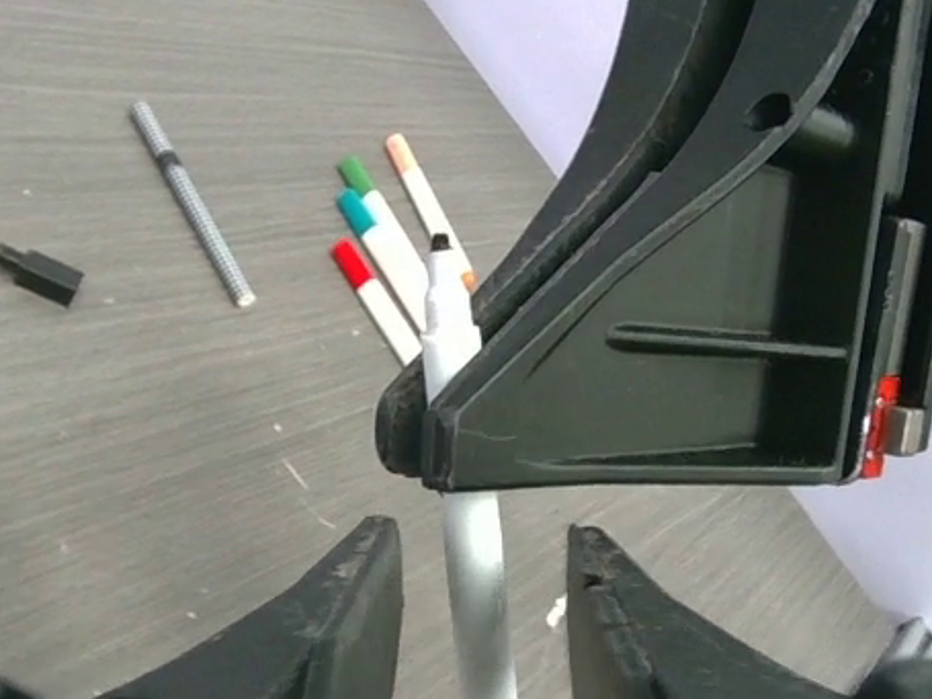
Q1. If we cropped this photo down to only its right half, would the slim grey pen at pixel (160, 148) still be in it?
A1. No.

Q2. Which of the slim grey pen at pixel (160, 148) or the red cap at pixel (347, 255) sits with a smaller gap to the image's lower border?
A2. The red cap.

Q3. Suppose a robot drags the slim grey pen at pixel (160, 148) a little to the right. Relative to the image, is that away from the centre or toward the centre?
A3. Toward the centre.

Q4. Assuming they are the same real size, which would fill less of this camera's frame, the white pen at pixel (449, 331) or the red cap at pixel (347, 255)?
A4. The red cap.

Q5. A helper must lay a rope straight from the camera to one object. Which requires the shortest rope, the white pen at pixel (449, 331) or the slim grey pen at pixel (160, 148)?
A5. The white pen.

